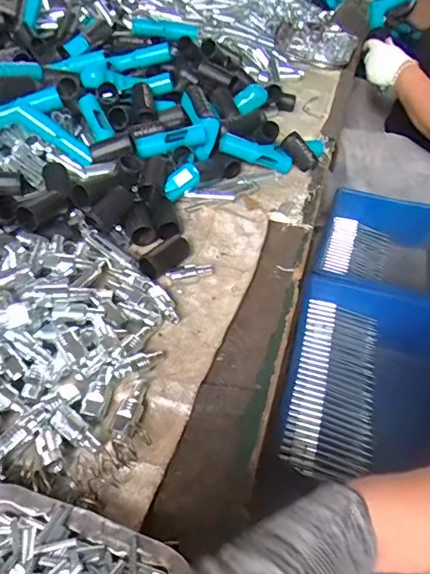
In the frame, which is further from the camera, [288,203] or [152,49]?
[152,49]

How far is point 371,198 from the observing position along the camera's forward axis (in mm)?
1058

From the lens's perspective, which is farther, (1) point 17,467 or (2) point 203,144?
(2) point 203,144

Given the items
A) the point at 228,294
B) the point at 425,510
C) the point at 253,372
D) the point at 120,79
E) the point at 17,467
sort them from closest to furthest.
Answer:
the point at 425,510 < the point at 17,467 < the point at 253,372 < the point at 228,294 < the point at 120,79

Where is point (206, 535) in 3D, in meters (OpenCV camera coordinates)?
(-0.007, 0.199, 0.367)

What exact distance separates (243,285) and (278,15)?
1049 mm

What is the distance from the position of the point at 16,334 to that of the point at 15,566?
203 millimetres

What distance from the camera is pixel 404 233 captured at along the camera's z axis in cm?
102.9

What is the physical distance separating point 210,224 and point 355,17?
1180 millimetres

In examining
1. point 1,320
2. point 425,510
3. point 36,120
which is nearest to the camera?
point 425,510

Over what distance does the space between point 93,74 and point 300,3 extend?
84.8 cm

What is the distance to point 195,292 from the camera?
55.2cm

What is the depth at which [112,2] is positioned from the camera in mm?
1009

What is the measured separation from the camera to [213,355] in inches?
19.00

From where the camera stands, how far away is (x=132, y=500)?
37.2cm

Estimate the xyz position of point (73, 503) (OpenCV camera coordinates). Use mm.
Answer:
(-109, 166, 351)

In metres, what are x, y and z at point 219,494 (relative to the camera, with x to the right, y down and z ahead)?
(0.004, 0.175, 0.386)

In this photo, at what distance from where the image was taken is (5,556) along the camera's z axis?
31.7cm

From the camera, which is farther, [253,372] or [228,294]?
[228,294]

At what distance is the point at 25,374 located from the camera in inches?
16.95

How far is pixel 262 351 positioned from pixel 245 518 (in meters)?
0.173

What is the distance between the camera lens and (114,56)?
82.8 cm

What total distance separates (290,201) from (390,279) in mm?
461
